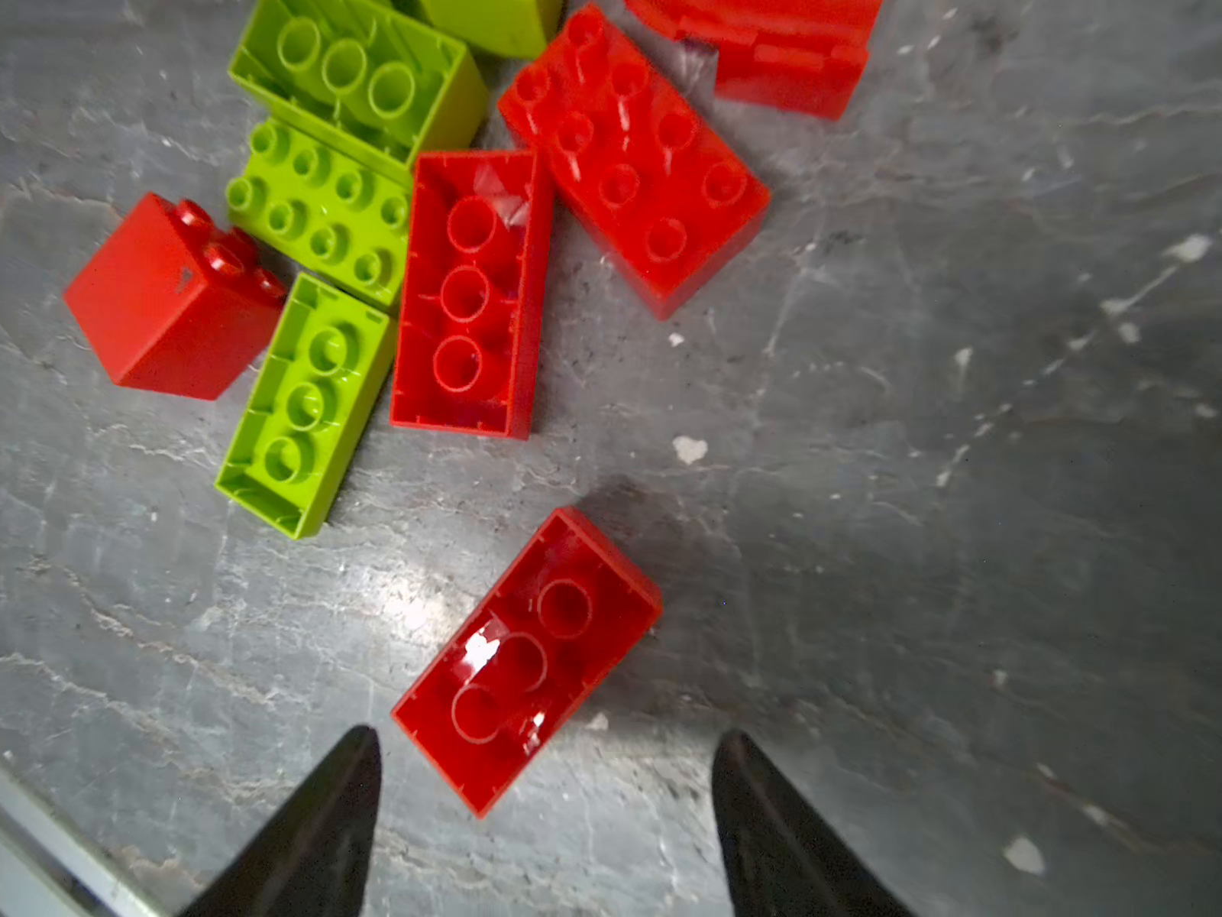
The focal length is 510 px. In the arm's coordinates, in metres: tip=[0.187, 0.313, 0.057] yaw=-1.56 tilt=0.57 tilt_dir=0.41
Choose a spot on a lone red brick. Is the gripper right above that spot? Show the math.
Lone red brick: pixel (525, 659)
Going straight down, the gripper lands at: (570, 701)
Error right in the picture ≈ -0.011 m
Error up in the picture ≈ 0.007 m
Picture right, in the arm's axes = (cos(yaw), sin(yaw)) = (cos(-1.56), sin(-1.56)) = (0.011, -1.000)
Picture up, in the arm's axes = (-sin(yaw), cos(yaw)) = (1.000, 0.011)
Move = error right · picture right + error up · picture up = -0.011 · (0.011, -1.000) + 0.007 · (1.000, 0.011) = (0.007, 0.011) m
Goal = tip + move = (0.187, 0.313) + (0.007, 0.011) = (0.194, 0.324) m
Length of the move = √(0.007² + 0.011²) = 0.013 m
Lined up (within 0.02 m)? 0.013 < 0.02, so yes
